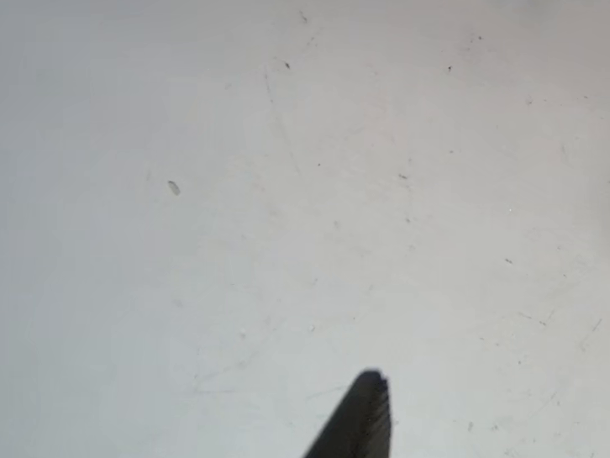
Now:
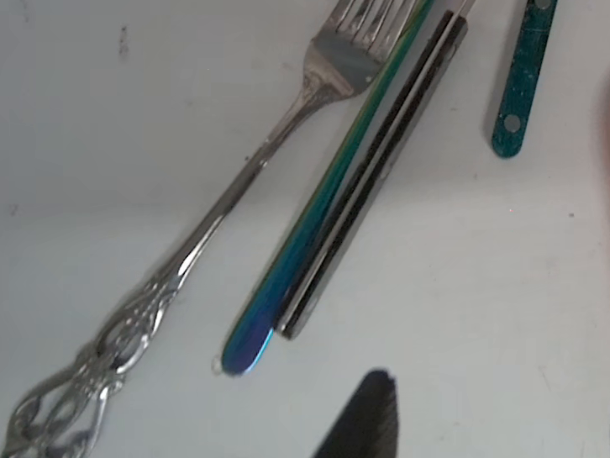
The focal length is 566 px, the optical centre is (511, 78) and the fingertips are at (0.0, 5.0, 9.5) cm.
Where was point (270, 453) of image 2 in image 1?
[498, 45]
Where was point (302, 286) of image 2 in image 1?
out of view
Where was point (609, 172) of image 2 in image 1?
out of view
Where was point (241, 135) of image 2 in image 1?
out of view
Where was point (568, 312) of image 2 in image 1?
out of view
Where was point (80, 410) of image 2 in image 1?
out of view
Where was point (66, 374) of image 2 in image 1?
out of view
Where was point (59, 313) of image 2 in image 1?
out of view
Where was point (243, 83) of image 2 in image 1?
out of view
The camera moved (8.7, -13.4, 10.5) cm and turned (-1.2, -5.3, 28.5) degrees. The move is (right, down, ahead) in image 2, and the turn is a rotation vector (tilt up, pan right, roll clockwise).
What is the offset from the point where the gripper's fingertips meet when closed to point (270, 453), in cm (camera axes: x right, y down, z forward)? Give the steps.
In image 1: (498, 45)
Lens distortion: small
Without the rotation = (498, 45) rotated by (1.2, 5.3, -28.5) degrees = (531, 31)
Shift in y = 31 - 453 = -422 px
Pixels from centre = 31 - 78 = -47 px
Depth = (focal length * move down - pixels from centre * move ahead) / shift = (566 * (-13.4) - (-47) * 10.5) / (-422) = (-7584.4 - (-493.5)) / (-422) = -7090.9 / (-422) = 16.8 cm
Right of the camera ~ -7.2 cm
Down from the camera ~ 10.5 cm
From the fingertips = (right, down, depth) - fingertips = (-7.2, 10.5, 16.8) - (0.0, 5.0, 9.5) = (-7.2, 5.5, 7.3) cm
Between the fingers? no
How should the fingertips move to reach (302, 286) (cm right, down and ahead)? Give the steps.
In image 1: out of view, so can't triangulate
Estimated depth ~ 18.5 cm
Right of the camera ~ -6.8 cm
Down from the camera ~ 6.4 cm
From the fingertips = (right, down, depth) - fingertips = (-6.8, 6.4, 18.5) - (0.0, 5.0, 9.5) = (-6.8, 1.4, 9.0) cm
Between the fingers? no
